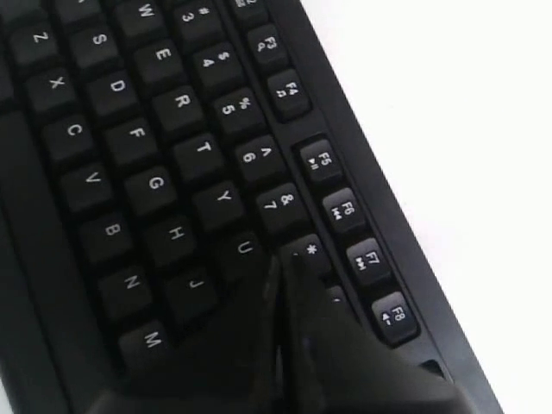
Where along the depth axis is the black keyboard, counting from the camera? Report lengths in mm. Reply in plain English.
I'd say 147 mm.
